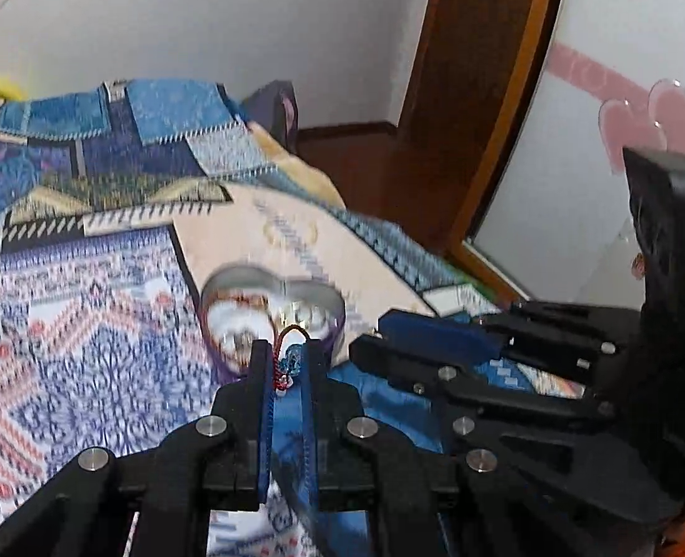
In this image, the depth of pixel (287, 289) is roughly 0.28 meters.
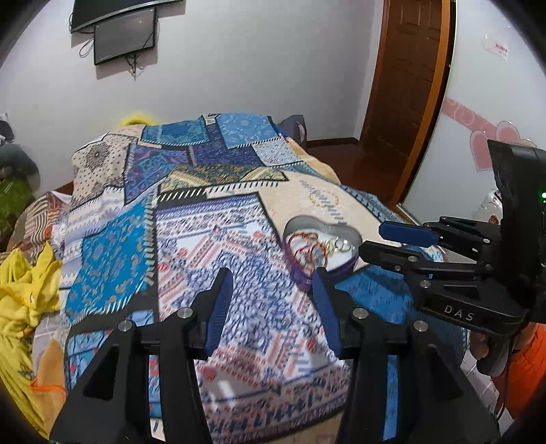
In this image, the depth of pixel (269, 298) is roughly 0.22 meters.
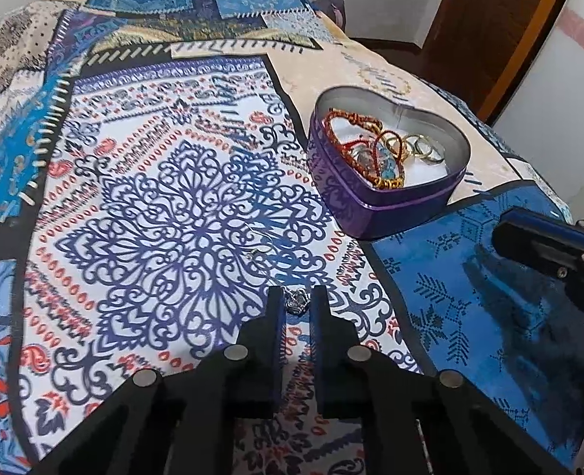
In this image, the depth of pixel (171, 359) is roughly 0.10 meters.
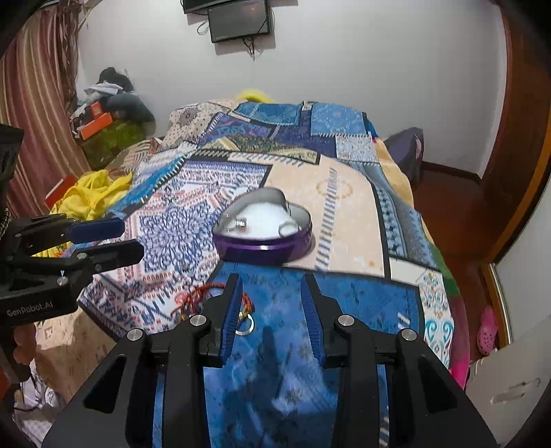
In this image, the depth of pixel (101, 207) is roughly 0.51 meters.
